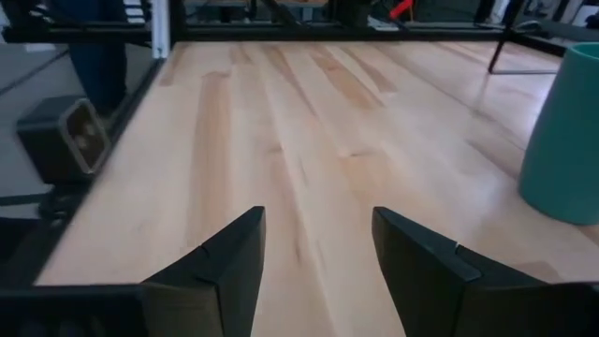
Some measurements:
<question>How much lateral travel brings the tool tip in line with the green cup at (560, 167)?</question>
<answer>15.4 cm to the right</answer>
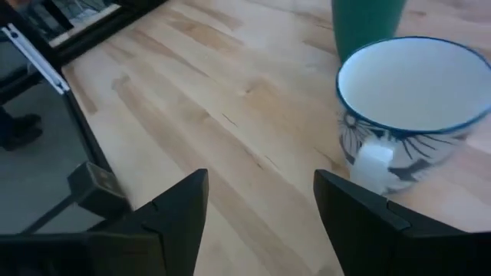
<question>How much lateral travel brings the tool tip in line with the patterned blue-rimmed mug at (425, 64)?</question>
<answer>9.5 cm to the right</answer>
